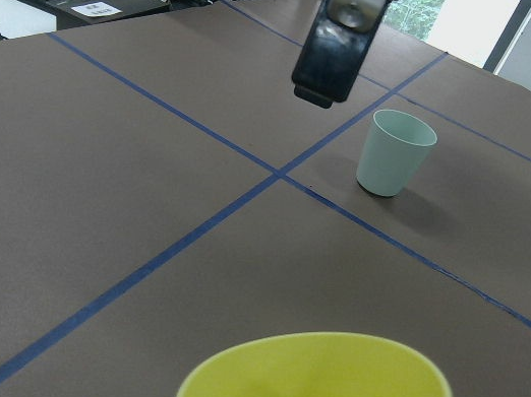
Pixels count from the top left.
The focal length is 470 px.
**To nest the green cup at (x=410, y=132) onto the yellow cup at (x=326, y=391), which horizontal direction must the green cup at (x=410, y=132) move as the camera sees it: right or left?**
Left.

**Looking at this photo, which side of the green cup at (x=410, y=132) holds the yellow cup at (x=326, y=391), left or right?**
Left.

